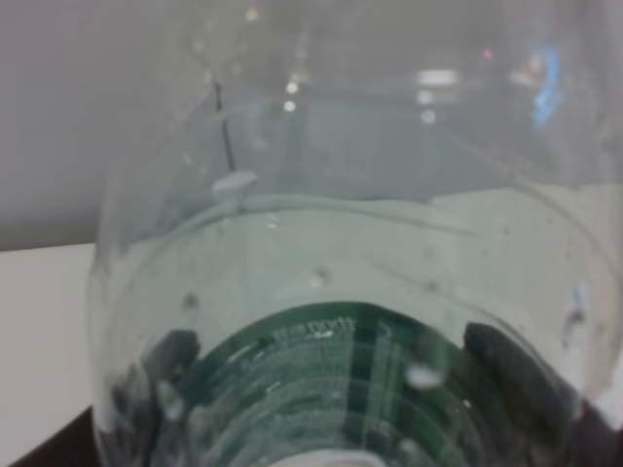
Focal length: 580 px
Which sits further from the lens, the spot at (598, 392) or the spot at (59, 439)?
1) the spot at (598, 392)
2) the spot at (59, 439)
1

Please report the distance between the lens and the spot at (605, 451).
1) 0.042 meters
2) 0.075 meters
2

Is the spot at (59, 225) nearer than 0.7 meters to the camera or not?
1) Yes
2) No
1

